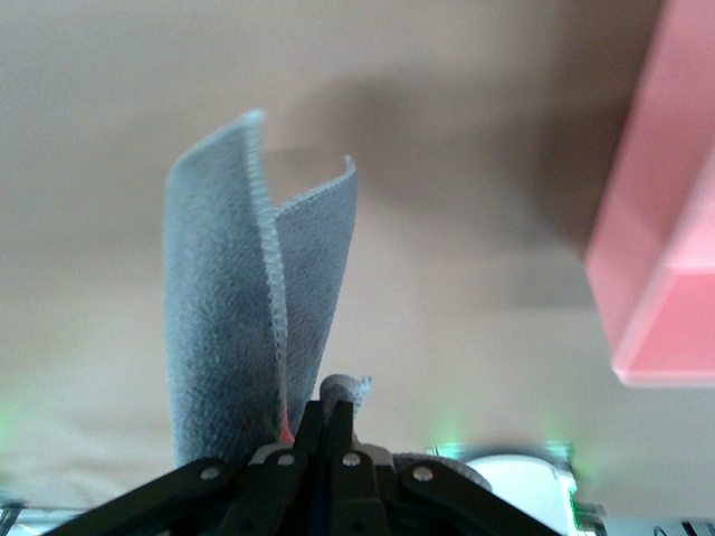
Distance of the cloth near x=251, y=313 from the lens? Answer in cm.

16.8 cm.

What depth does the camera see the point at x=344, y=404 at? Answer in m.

0.153 m.

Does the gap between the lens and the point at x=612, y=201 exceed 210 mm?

Yes.

